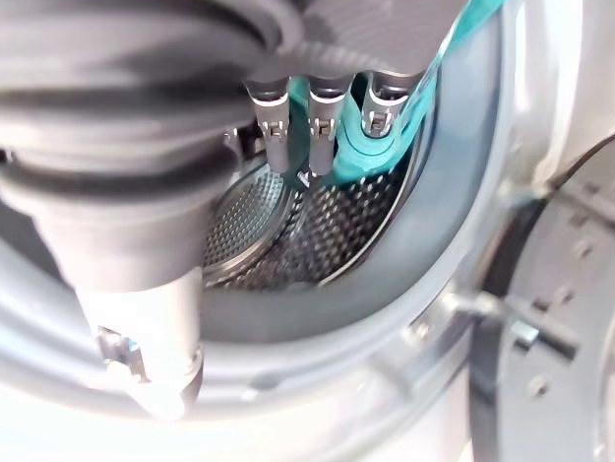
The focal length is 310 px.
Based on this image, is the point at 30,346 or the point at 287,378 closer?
the point at 30,346

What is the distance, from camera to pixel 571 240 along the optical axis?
0.22 metres

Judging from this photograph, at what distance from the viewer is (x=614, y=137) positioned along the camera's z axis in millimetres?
249

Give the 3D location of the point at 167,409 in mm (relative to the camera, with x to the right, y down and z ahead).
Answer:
(-41, 52, 87)

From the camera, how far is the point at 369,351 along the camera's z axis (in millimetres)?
200

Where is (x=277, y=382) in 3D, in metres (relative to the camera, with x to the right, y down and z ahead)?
(-0.016, 0.084, 0.167)

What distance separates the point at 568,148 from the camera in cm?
25.0

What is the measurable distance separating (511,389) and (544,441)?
0.03 meters

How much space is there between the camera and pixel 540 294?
20.7cm

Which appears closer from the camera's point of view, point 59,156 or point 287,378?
point 59,156

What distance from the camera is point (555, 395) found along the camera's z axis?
0.18 meters

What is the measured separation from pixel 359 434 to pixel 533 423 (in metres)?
0.10

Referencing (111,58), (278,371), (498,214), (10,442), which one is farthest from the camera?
(498,214)

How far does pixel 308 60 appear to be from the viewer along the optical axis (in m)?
0.07

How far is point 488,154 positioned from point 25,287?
0.27 m

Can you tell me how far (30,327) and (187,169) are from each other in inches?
4.21

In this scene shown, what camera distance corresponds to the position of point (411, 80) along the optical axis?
0.09m
